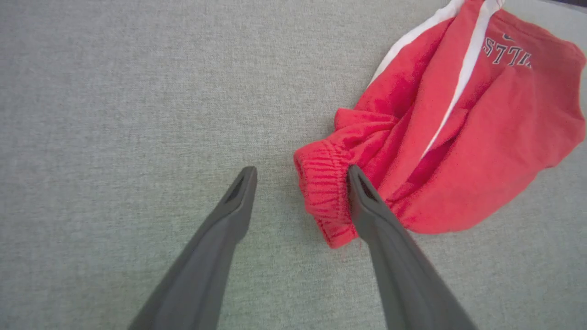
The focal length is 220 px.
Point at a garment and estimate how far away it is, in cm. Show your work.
Location: (465, 119)
Endpoints: (384, 57), (500, 206)
Size in the image = √((500 - 384)² + (206 - 57)²) = 189 px
Real size ≈ 12.9 cm
Depth = focal length × real size / size in the image = 220 × 12.9 / 189 = 15.0 cm
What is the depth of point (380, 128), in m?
0.137
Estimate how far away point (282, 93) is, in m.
0.155
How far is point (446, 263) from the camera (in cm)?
14.5
